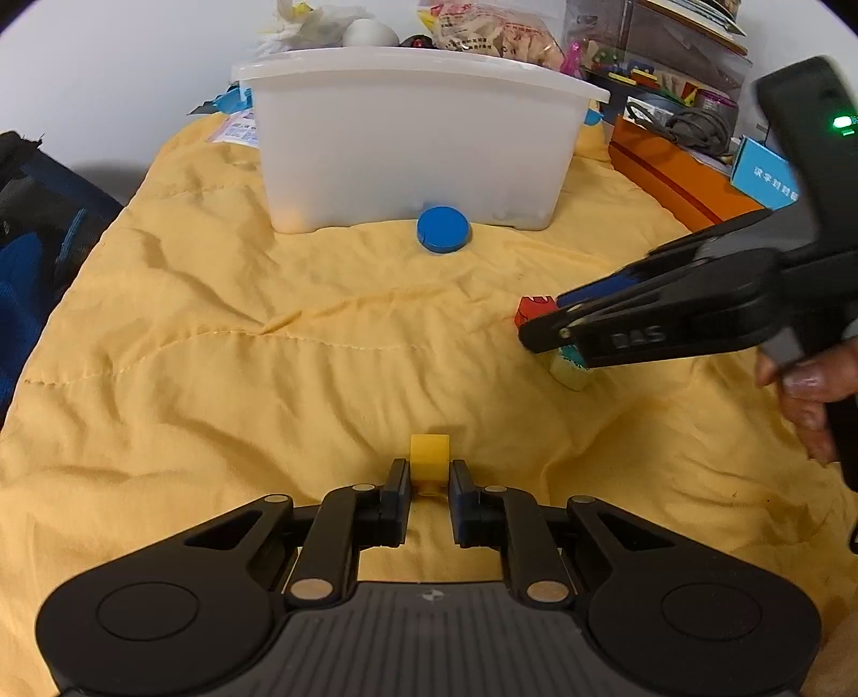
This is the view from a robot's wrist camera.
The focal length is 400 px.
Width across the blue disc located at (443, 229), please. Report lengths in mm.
41 millimeters
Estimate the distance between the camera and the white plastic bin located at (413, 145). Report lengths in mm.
247 millimeters
